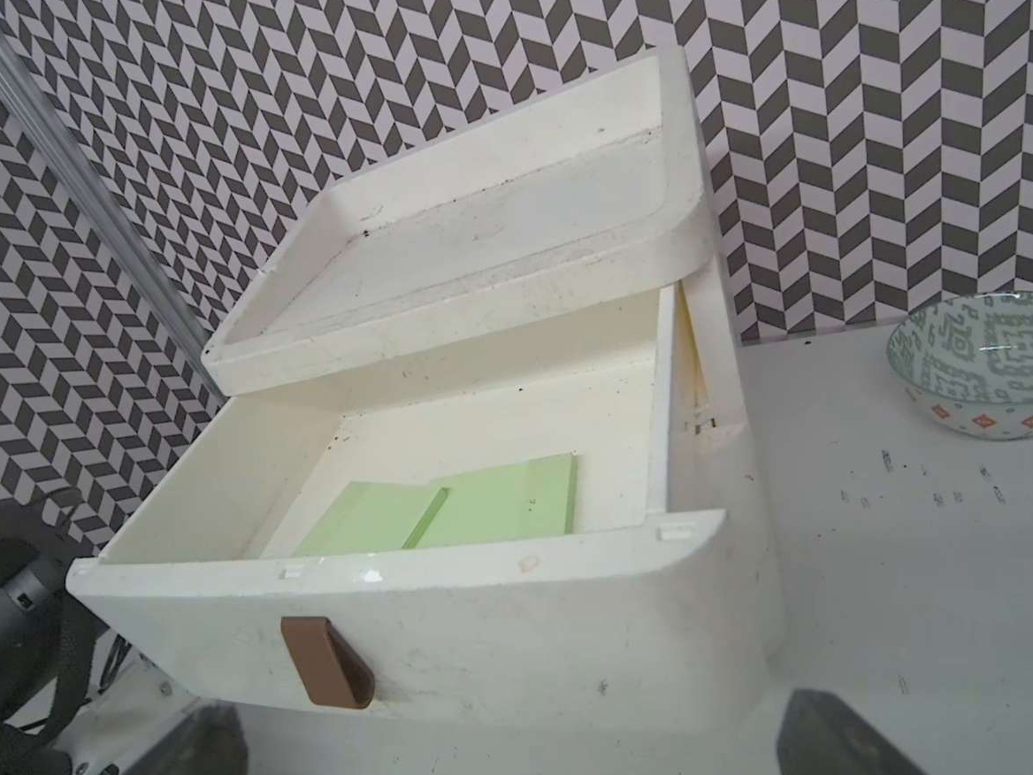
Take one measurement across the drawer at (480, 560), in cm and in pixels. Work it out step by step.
Actual span ≈ 28.1 cm
Edges: (141, 650), (762, 486)
Span in the image = √((762 - 141)² + (650 - 486)²) = 642 px
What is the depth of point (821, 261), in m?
0.537
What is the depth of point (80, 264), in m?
0.756
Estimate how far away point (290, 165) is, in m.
0.657
